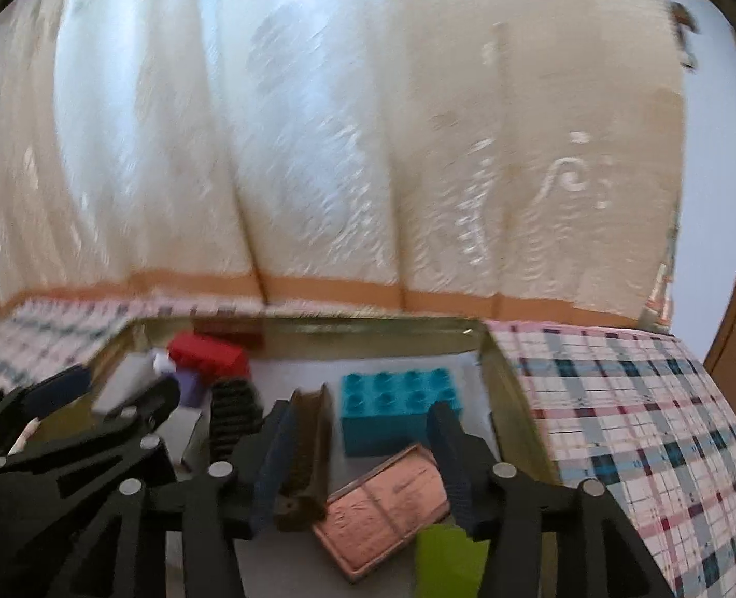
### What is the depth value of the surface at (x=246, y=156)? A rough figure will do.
About 27cm from the camera.

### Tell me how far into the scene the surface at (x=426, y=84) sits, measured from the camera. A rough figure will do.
Roughly 21cm.

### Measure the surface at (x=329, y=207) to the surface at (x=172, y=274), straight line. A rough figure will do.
~23cm

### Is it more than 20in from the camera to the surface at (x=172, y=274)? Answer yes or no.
No

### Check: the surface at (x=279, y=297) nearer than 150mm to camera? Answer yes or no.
No

